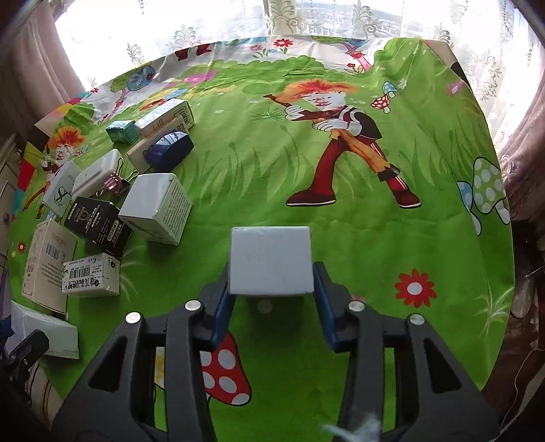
(1) How far is it from the small white cube box @ (271,260) over to the surface at (222,370)?
Options: 13.3 centimeters | 8.7 centimeters | 5.7 centimeters | 3.7 centimeters
Solution: 8.7 centimeters
(2) Tell me the distance from the viewpoint to the surface at (171,127).
Options: 5.7 centimeters | 11.0 centimeters | 3.0 centimeters | 21.0 centimeters
Solution: 21.0 centimeters
(3) Of the small white cube box @ (271,260) and the green cartoon tablecloth @ (341,176), which sits deeper in the scene?
Options: the green cartoon tablecloth | the small white cube box
Solution: the green cartoon tablecloth
(4) Range to the surface at (191,190)?
Options: 18.6 centimeters | 33.4 centimeters
Solution: 18.6 centimeters
(5) For the log: distance between the surface at (175,108) and the green cartoon tablecloth @ (341,176)?
Options: 30.2 centimeters | 14.3 centimeters | 20.8 centimeters
Solution: 20.8 centimeters
(6) The surface at (175,108) — depth?
Options: 34.5 centimeters | 13.4 centimeters | 21.5 centimeters
Solution: 21.5 centimeters
(7) At what distance from the camera does the surface at (222,370) appear?
Options: 10.3 centimeters | 17.3 centimeters | 29.1 centimeters | 6.2 centimeters
Solution: 10.3 centimeters
